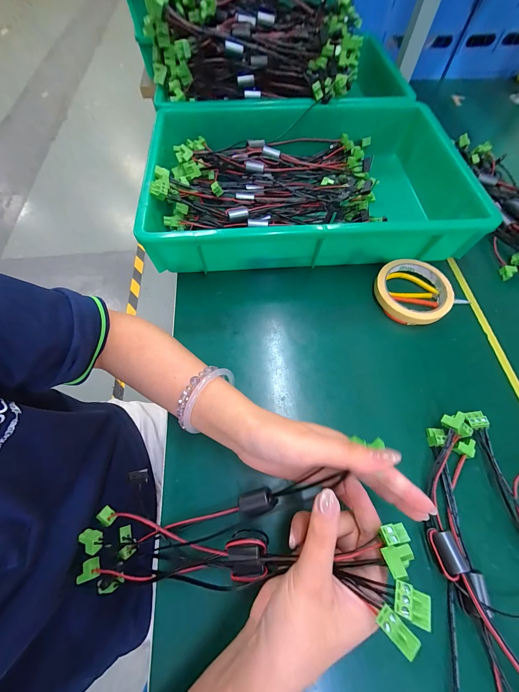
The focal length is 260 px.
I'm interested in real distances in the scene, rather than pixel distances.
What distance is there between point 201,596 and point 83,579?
118 mm

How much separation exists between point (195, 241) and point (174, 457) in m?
0.23

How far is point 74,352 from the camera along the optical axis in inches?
8.96

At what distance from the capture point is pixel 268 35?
41.7cm

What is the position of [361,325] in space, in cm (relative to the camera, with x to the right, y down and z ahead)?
(13.1, -2.7, 33.1)

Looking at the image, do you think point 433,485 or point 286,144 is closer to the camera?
point 433,485

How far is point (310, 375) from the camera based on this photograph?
0.994 ft

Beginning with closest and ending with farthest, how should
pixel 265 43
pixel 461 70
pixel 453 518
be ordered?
pixel 453 518 < pixel 265 43 < pixel 461 70

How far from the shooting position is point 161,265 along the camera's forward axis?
1.122 feet

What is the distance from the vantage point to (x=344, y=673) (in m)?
0.20

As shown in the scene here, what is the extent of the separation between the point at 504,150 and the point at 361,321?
0.77m

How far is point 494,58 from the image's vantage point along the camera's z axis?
624 mm

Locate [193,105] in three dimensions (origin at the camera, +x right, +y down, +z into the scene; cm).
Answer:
(-10.7, -39.2, 42.2)

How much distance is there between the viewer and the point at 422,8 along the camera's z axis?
45.5 centimetres

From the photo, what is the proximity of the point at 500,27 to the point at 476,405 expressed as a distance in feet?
2.86

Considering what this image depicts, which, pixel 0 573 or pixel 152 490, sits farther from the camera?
pixel 152 490

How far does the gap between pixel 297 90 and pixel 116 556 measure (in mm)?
716

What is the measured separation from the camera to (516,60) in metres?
0.63

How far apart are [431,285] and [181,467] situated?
38.5 cm

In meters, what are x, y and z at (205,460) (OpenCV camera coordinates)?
(-0.055, 0.116, 0.263)

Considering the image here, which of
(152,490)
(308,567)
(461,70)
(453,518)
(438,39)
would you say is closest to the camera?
(308,567)

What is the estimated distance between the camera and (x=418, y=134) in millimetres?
424
